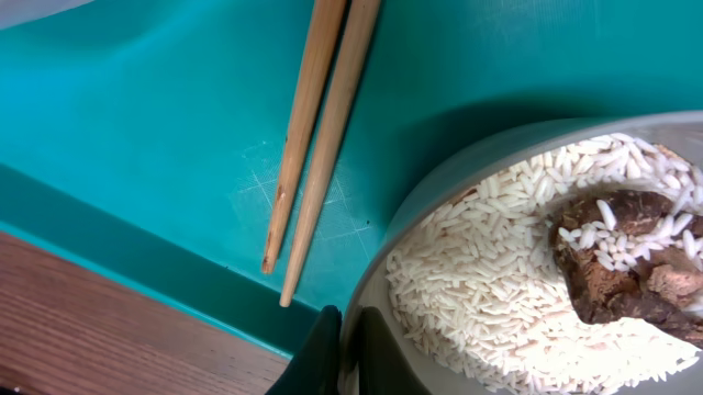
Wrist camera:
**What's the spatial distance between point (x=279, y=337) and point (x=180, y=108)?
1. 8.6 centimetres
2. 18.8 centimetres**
1

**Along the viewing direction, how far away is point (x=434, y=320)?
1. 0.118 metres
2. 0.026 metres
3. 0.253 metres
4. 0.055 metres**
1

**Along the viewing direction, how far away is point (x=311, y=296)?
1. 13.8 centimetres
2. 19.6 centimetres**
1

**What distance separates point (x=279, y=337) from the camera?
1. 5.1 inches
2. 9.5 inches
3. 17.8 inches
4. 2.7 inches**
1

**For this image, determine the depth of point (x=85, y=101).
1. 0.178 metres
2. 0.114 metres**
2

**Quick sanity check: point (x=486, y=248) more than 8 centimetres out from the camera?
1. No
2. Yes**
2

